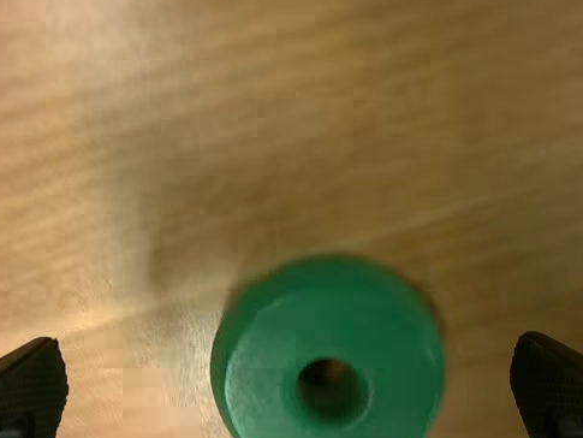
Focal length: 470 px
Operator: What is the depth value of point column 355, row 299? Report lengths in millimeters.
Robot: Around 108 millimeters.
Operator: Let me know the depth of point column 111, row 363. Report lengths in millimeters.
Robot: Maybe 132 millimeters.
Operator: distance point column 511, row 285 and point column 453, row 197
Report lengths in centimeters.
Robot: Roughly 2.9 centimeters in a straight line.
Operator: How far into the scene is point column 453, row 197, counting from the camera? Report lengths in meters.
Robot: About 0.123 meters.
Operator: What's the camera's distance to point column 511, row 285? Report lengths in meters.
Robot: Roughly 0.128 meters.
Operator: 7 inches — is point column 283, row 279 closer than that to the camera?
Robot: yep
